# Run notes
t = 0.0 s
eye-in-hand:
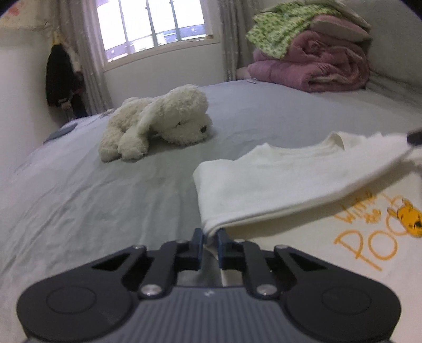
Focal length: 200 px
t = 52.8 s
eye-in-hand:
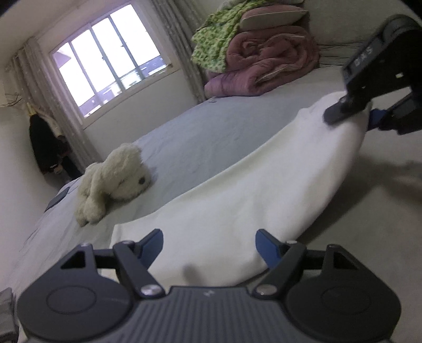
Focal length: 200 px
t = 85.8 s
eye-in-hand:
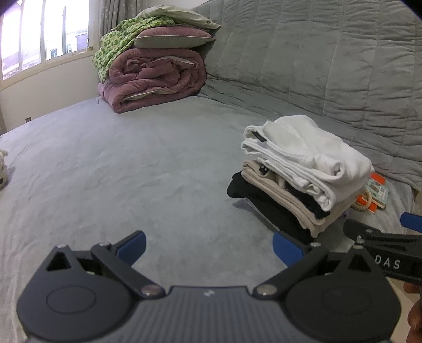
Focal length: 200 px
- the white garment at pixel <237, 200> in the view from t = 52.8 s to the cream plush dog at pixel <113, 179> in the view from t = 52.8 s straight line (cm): 30.8
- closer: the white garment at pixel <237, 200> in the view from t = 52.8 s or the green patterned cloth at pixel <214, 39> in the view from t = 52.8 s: white garment
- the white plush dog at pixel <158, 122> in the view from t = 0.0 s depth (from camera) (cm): 35.7
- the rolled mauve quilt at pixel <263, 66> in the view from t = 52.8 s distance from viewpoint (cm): 71.2
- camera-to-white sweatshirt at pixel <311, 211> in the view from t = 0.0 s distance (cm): 17.6
